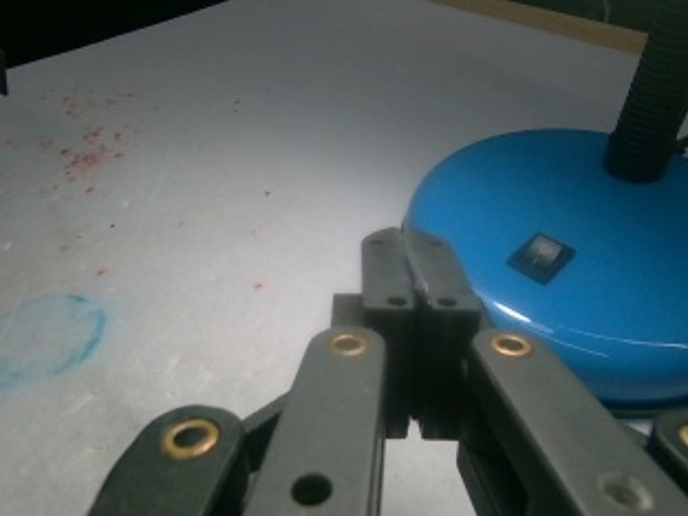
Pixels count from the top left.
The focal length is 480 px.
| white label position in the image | can't see any white label |
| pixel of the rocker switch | <539, 256> |
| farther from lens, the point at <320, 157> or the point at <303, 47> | point at <303, 47> |
